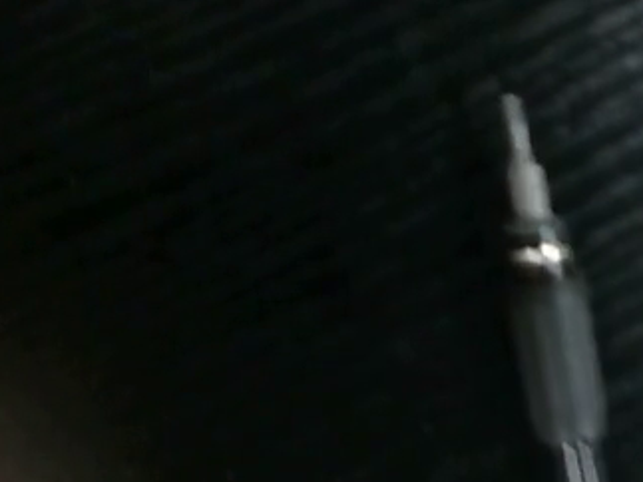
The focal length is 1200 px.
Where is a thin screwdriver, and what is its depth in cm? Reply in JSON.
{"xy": [552, 325], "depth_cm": 17.8}
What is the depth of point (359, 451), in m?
0.185
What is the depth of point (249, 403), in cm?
18.1
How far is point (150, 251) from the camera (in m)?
0.172
